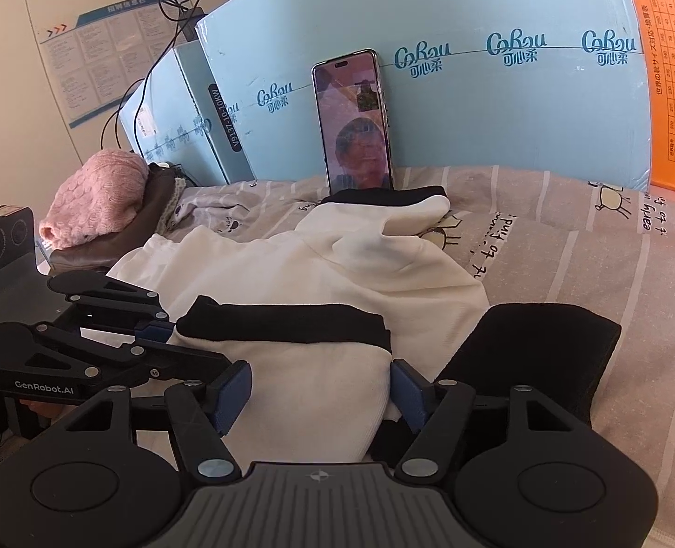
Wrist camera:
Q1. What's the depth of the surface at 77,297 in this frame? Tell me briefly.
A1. Maybe 17.5 cm.

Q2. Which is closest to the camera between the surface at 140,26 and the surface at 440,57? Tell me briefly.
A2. The surface at 440,57 is nearer the lens.

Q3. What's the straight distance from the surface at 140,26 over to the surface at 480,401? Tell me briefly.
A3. roughly 275.2 cm

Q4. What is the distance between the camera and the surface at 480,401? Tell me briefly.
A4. 8.5 cm from the camera.

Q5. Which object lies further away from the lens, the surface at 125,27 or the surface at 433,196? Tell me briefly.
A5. The surface at 125,27 is the farther one.

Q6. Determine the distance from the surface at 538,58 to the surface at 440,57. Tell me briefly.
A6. About 9.0 cm, straight-line.

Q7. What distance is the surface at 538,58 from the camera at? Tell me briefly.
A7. It's 21.5 cm away.

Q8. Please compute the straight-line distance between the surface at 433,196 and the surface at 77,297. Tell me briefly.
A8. Roughly 26.0 cm in a straight line.

